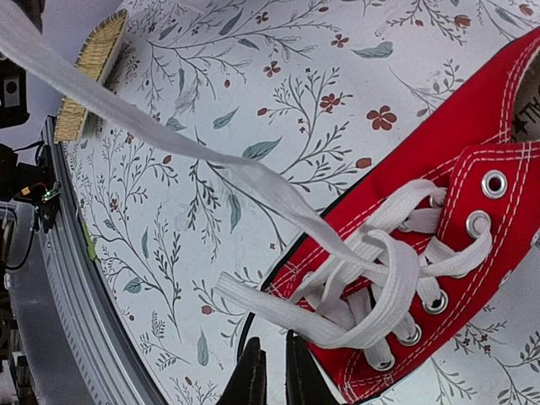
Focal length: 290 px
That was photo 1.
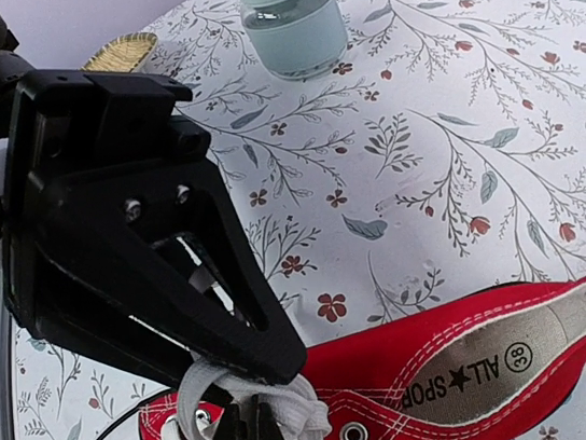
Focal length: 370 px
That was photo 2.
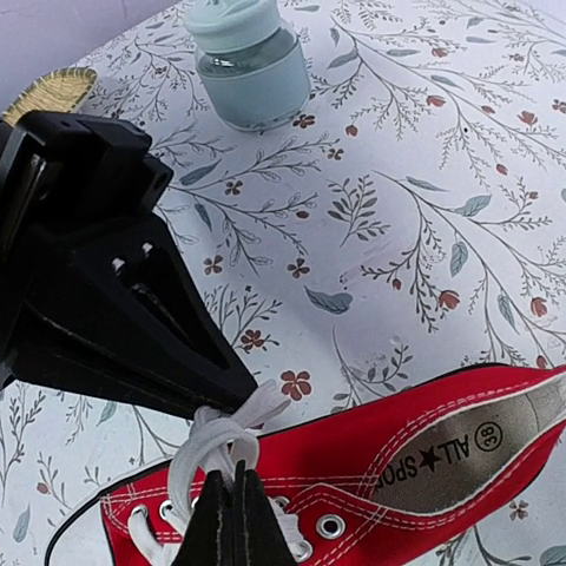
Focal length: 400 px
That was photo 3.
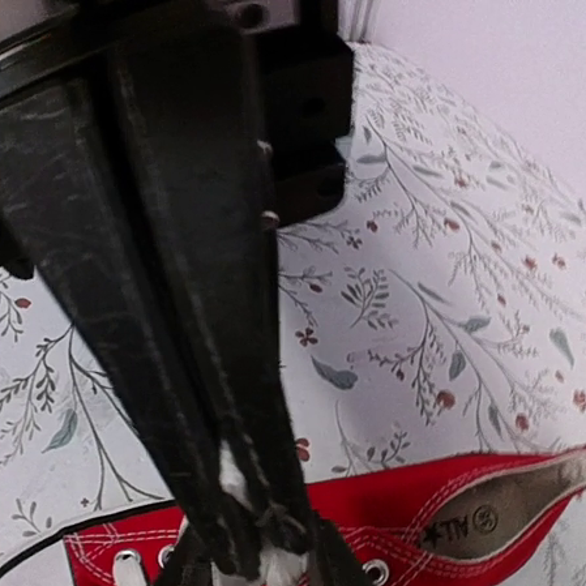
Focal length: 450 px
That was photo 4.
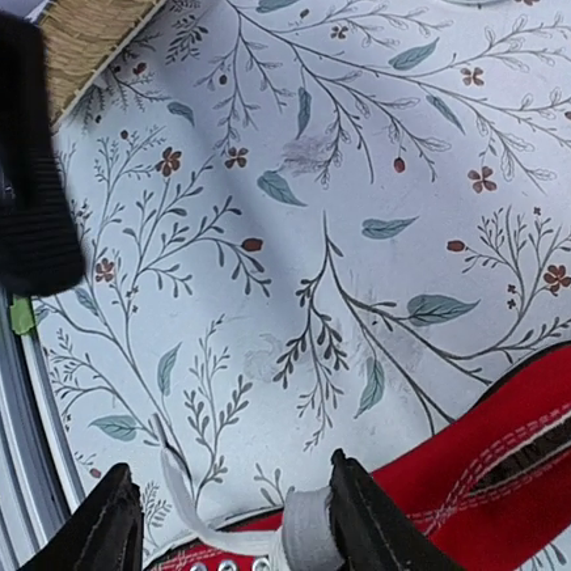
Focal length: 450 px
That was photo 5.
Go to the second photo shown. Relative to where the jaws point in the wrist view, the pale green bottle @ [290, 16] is thirteen centimetres up.
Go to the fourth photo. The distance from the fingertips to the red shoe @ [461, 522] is thirteen centimetres.
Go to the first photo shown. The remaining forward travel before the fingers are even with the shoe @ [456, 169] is two centimetres.
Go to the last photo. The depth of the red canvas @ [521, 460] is eleven centimetres.
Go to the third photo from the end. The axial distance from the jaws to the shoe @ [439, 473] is three centimetres.
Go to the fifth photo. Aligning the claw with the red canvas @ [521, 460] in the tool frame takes nine centimetres right and two centimetres down.
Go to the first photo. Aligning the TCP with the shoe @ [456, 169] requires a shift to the right.
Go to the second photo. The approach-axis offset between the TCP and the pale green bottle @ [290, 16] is twenty-two centimetres.
